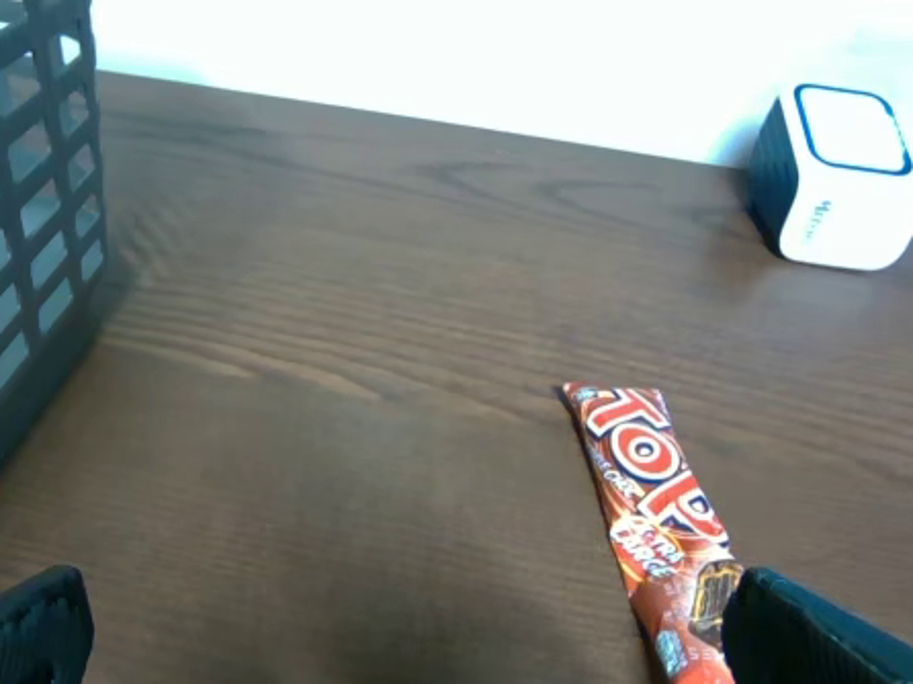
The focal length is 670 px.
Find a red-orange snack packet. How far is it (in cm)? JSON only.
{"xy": [680, 570], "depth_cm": 24.5}
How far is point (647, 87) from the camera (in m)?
0.553
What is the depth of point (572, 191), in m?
0.510
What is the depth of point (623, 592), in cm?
26.0
